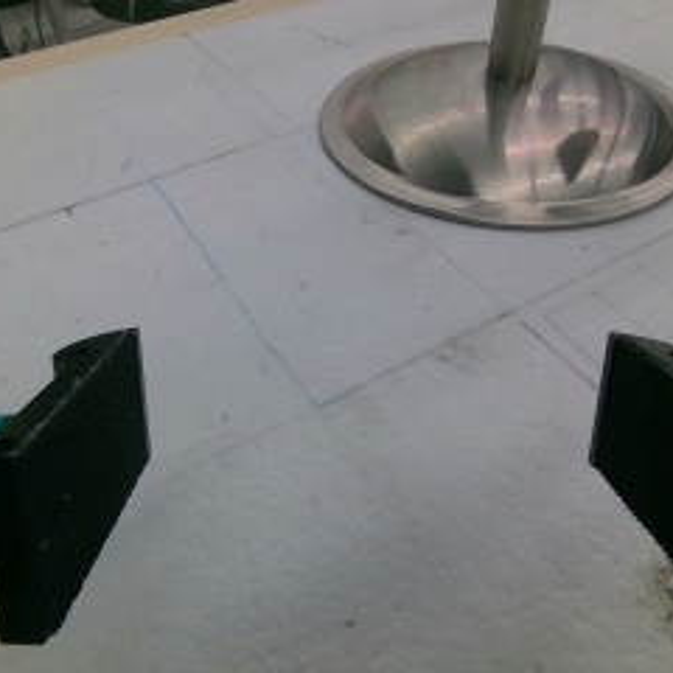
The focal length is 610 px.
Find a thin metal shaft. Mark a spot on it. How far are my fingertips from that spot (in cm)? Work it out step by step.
Where the fingertips would meet: pixel (363, 377), depth ≈ 11.4 cm
Thin metal shaft: pixel (520, 46), depth ≈ 22.8 cm
Forward = object depth - fingertip depth = 22.8 - 11.4 = 11.4 cm
Right of the fingertips ≈ 6.9 cm
Down from the fingertips ≈ -11.7 cm
Distance = √(forward² + right² + down²) = √(11.4² + 6.9² + (-11.7)²) = 17.7 cm
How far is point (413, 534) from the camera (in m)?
0.14
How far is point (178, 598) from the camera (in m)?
0.13
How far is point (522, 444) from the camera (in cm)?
15.0
